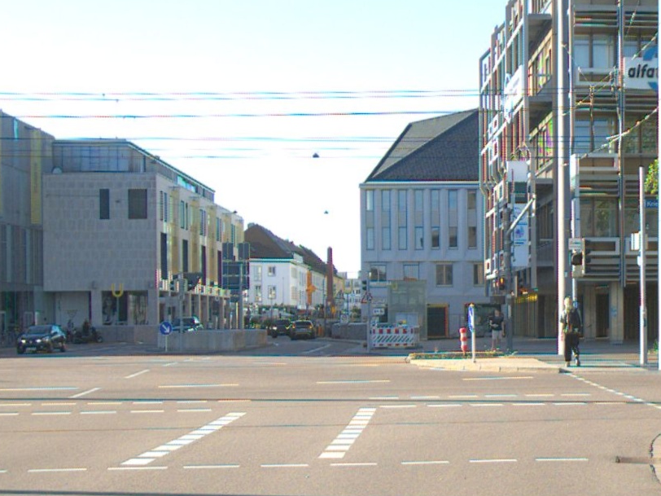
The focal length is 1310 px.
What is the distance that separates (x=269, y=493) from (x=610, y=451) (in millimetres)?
4492

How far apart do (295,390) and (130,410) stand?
4.53 m

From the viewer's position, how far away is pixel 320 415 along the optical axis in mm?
19067

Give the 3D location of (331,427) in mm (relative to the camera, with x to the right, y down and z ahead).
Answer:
(19, 2217, 17112)

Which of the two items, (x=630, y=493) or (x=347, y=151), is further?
(x=347, y=151)

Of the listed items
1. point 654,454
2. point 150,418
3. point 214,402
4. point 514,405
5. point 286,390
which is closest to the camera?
point 654,454

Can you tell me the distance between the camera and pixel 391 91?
3433 centimetres

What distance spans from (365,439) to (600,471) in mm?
3946

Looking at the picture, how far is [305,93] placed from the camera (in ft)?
113

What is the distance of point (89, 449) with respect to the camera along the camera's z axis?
14.6 metres

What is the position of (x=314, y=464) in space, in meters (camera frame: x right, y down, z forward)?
(-0.16, 2.02, 12.89)

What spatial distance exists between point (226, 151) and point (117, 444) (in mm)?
22527

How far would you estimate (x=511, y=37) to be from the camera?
74549mm

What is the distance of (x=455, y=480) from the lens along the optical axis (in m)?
11.6

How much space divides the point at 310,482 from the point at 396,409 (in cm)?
822

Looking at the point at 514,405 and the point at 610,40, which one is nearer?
the point at 514,405

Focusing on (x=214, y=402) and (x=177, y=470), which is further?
(x=214, y=402)

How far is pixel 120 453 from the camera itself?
556 inches

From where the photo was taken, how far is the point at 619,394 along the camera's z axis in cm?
2245

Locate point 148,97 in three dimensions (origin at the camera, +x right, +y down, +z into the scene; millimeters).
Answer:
(-4542, -3624, 34460)

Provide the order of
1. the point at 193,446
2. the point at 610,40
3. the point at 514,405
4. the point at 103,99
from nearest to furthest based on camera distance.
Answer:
the point at 193,446 → the point at 514,405 → the point at 103,99 → the point at 610,40

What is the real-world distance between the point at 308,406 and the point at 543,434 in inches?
226

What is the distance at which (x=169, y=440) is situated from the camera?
51.4ft
